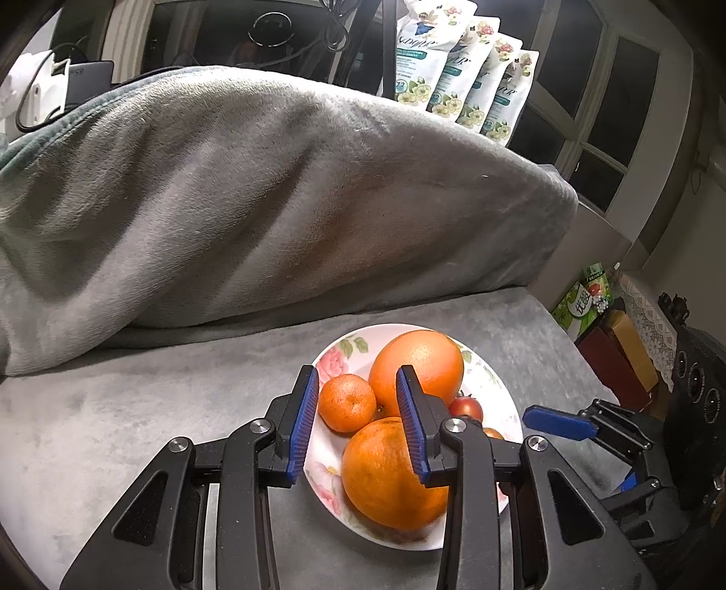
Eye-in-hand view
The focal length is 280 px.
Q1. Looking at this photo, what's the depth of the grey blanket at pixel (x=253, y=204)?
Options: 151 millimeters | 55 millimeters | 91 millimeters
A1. 151 millimeters

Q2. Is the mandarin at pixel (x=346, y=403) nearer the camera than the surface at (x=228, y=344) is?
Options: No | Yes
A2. Yes

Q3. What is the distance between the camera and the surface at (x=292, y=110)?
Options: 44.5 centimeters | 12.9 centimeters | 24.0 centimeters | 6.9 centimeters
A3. 12.9 centimeters

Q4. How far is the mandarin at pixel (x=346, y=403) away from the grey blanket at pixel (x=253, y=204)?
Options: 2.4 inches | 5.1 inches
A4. 5.1 inches

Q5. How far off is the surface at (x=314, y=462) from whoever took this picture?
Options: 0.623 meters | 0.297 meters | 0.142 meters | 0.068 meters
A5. 0.142 meters

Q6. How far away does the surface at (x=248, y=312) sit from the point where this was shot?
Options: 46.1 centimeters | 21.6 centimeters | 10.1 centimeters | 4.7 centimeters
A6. 21.6 centimeters

